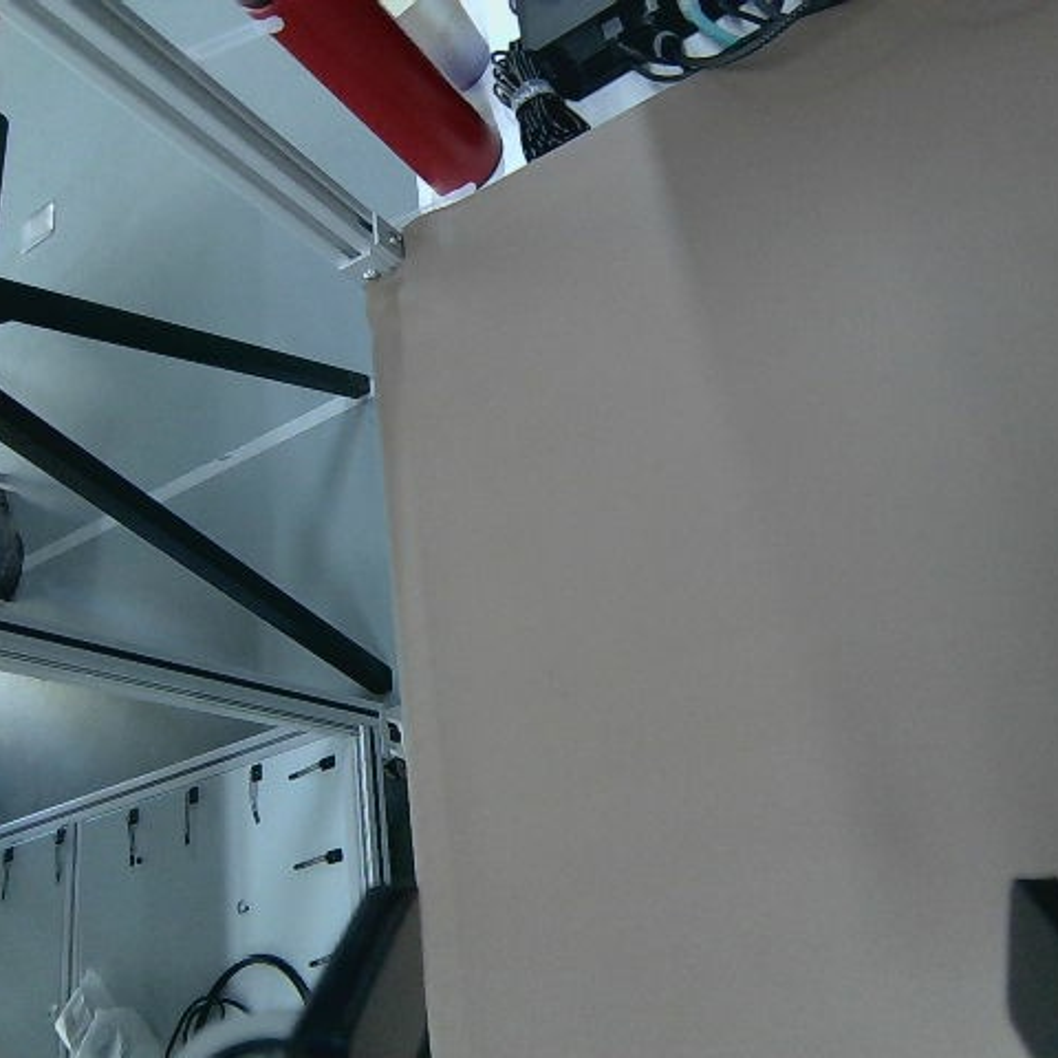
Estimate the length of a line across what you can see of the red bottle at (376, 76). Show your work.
Actual size ≈ 5.8 cm
Edges: (347, 107), (409, 42)
Size in pixels = √((409 − 347)² + (107 − 42)²) = 90 px
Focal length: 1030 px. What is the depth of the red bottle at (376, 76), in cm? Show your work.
Depth = focal length × actual size / size in pixels = 1030 × 5.8 / 90 = 66.4 cm
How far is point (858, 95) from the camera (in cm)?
54.2
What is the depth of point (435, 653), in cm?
56.5
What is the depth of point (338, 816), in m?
1.52
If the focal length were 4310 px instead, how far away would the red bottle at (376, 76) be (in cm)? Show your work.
Depth = focal length × actual size / size in pixels = 4310 × 5.8 / 90 = 277.8 cm
